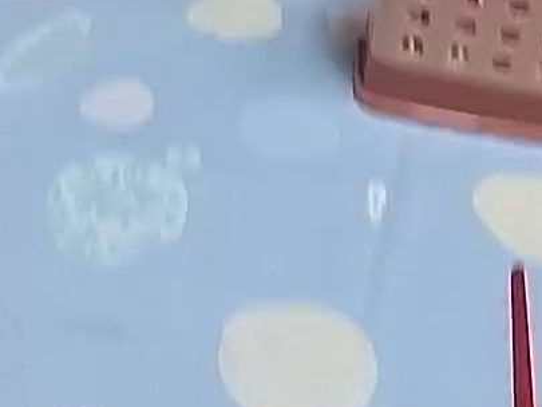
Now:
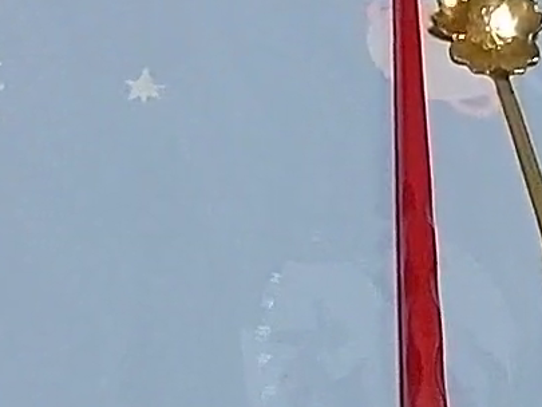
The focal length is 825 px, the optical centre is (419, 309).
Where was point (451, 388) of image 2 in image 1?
out of view
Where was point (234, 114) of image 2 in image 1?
out of view
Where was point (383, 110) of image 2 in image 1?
out of view
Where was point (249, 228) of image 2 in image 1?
out of view
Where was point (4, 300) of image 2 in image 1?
out of view
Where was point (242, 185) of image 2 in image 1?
out of view
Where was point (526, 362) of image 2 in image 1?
out of view
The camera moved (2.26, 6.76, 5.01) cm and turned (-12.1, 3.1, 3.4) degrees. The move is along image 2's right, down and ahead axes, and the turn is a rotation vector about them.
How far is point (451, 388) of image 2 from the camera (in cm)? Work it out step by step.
Match in image 1: out of view, so can't triangulate
Depth by eye ≈ 14.9 cm
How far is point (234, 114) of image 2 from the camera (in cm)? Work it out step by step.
Match in image 1: out of view, so can't triangulate
Depth by eye ≈ 17.1 cm
